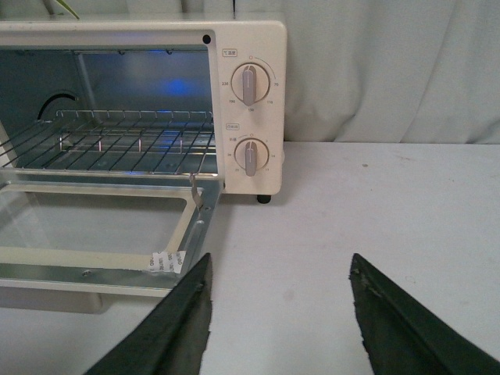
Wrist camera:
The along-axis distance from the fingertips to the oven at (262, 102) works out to 22.5 cm.
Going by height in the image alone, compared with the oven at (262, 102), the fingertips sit lower.
